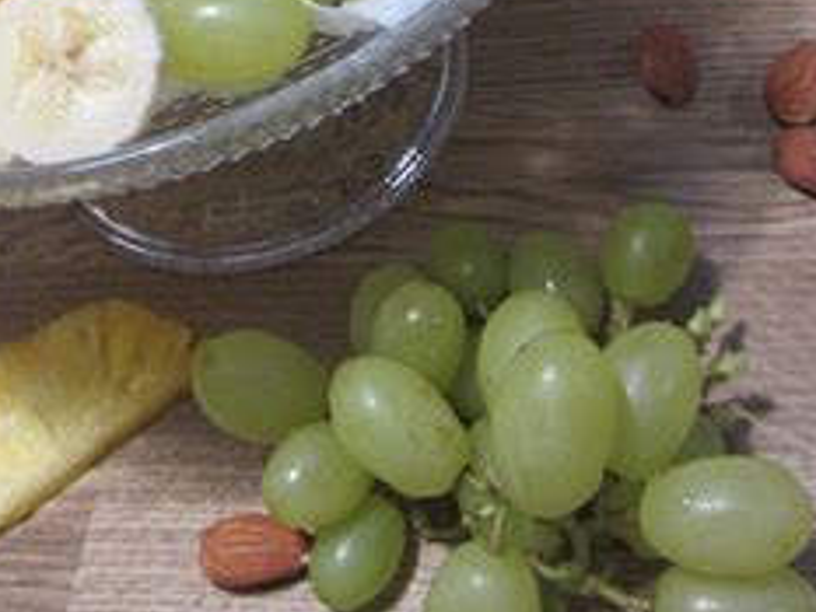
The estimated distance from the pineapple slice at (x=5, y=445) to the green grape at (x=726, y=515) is 121 millimetres.
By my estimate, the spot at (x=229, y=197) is 405 millimetres from the camera.
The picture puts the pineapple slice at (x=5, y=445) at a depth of 372 millimetres.
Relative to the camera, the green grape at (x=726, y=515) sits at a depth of 311 millimetres.
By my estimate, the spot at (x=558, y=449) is 310 millimetres from the camera.
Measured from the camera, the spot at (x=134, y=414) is 374 millimetres away.
